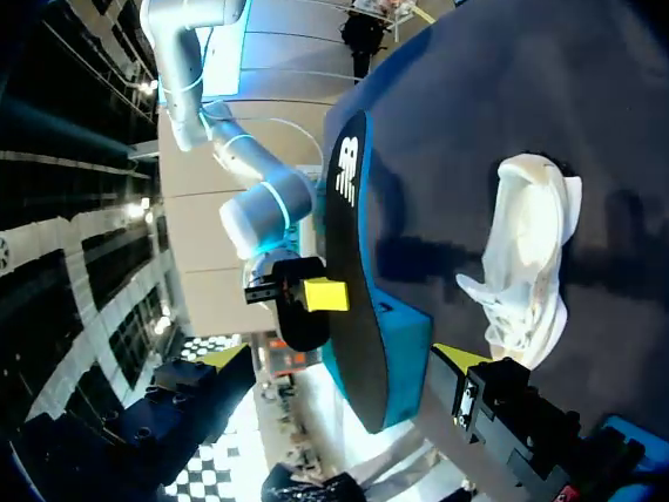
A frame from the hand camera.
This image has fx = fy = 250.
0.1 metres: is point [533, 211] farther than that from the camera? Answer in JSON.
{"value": true}
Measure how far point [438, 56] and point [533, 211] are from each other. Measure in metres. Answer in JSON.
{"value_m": 0.380}
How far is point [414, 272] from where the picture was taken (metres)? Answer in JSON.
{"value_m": 0.526}
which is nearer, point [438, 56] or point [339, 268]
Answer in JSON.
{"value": "point [339, 268]"}
